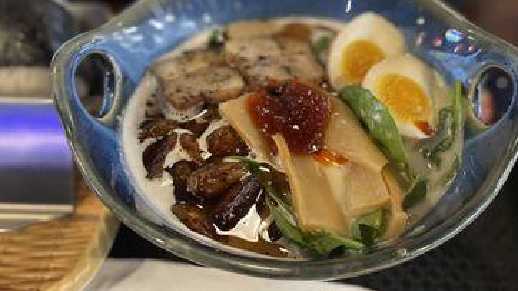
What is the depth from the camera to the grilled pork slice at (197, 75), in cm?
26.5
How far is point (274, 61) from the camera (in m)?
0.275
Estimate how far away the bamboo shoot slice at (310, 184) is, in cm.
21.5
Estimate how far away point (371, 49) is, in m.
0.278
